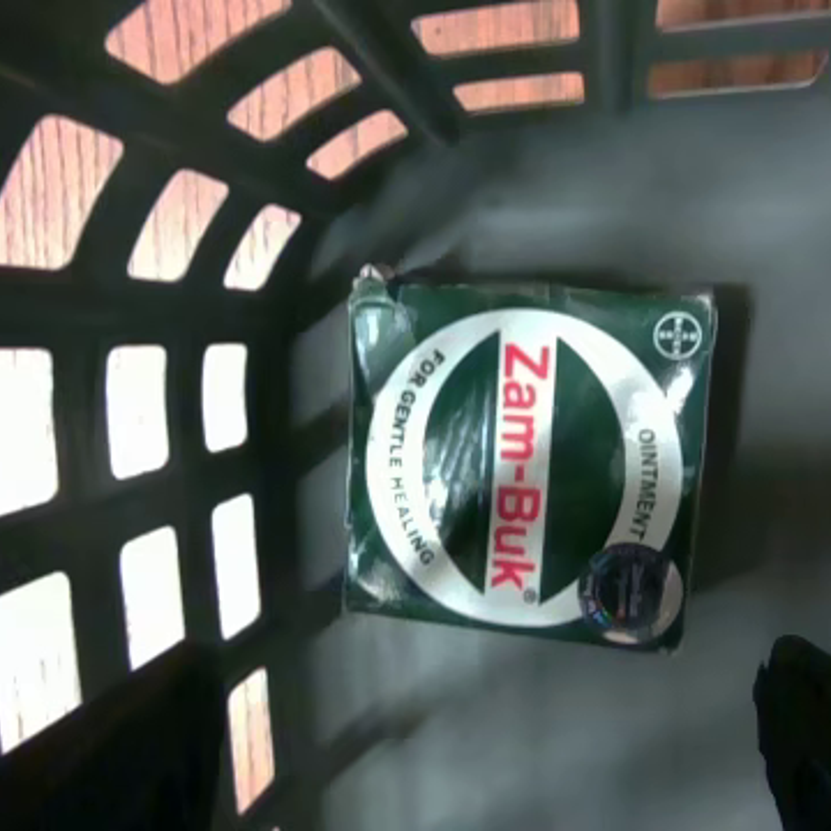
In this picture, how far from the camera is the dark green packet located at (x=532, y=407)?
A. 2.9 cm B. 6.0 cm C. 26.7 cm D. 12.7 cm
D. 12.7 cm
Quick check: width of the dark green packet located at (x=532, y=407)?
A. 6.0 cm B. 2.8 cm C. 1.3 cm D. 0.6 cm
A. 6.0 cm
